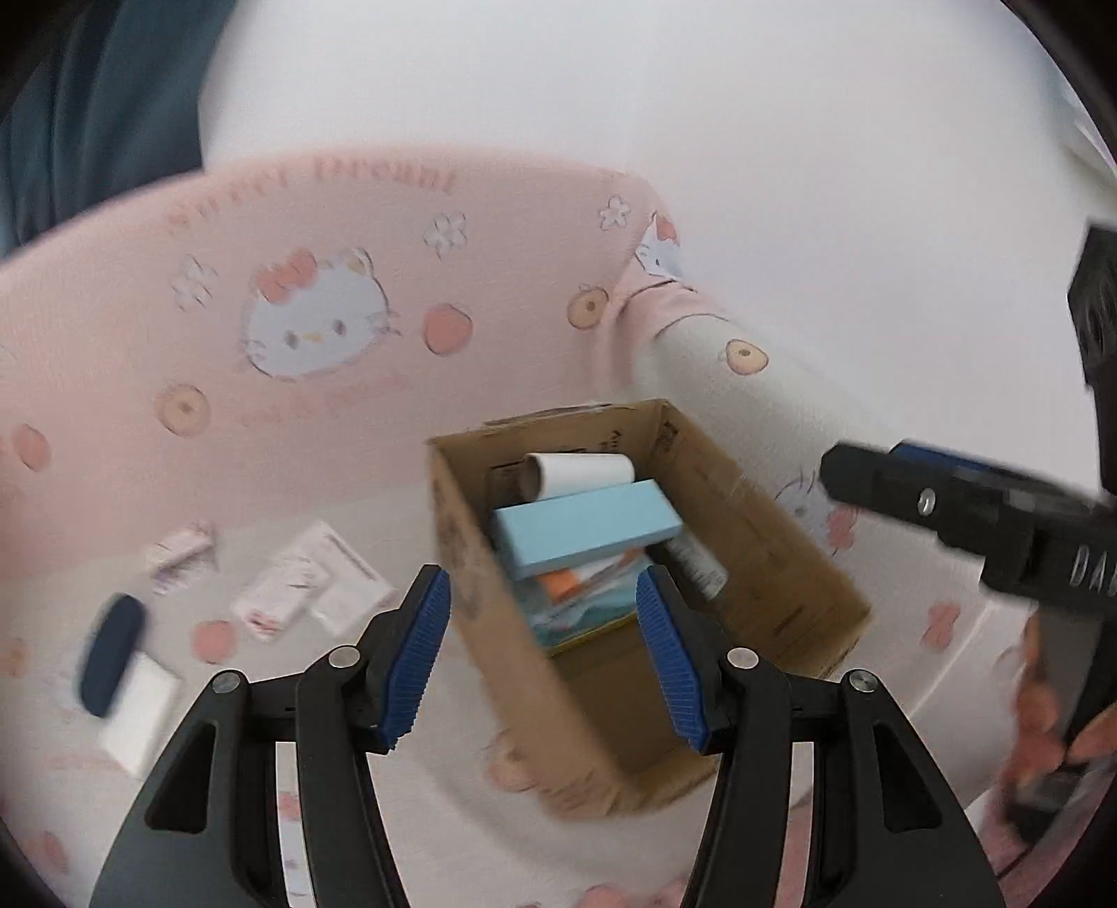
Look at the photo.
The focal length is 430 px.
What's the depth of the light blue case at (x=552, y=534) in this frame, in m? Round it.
0.34
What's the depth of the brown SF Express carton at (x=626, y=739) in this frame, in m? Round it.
0.33
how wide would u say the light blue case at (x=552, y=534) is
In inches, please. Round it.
2
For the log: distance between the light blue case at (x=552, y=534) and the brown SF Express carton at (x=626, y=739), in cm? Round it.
20
